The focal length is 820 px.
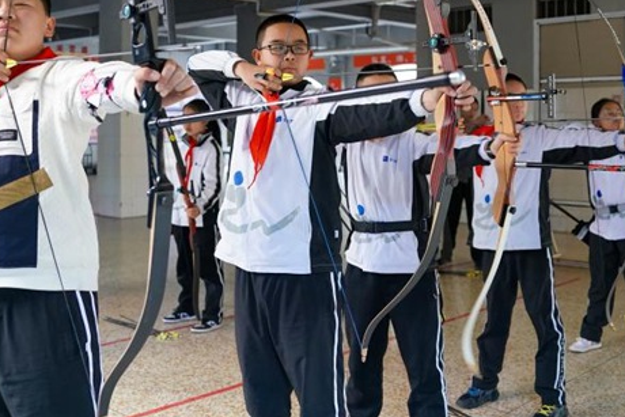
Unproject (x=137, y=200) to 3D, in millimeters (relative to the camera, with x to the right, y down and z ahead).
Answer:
(-1889, -95, 9120)

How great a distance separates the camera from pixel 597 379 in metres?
3.19

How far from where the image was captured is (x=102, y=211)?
919 centimetres

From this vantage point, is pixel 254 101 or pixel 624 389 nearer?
pixel 254 101

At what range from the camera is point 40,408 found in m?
1.39

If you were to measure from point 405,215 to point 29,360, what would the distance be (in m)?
1.18

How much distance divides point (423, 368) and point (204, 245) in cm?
270

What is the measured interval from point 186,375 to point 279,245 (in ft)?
5.55

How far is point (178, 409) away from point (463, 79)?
7.09 feet

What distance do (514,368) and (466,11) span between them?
5.02 m

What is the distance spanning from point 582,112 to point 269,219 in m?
5.68

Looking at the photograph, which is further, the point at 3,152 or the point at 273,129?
the point at 273,129

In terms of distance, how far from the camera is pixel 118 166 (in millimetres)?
8810

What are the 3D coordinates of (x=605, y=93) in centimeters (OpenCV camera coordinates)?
(251, -99, 682)

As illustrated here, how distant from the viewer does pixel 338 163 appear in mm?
2446

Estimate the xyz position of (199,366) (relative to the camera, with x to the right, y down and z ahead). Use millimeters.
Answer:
(-471, 659, 3521)

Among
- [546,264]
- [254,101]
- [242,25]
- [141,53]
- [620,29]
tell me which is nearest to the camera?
[141,53]

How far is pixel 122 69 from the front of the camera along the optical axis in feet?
4.34

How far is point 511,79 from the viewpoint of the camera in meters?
2.93

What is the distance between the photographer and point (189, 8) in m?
10.6

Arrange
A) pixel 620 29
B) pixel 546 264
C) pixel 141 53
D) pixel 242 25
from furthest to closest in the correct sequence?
pixel 242 25, pixel 620 29, pixel 546 264, pixel 141 53

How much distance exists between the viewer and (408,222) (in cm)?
230

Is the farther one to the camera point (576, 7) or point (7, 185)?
point (576, 7)
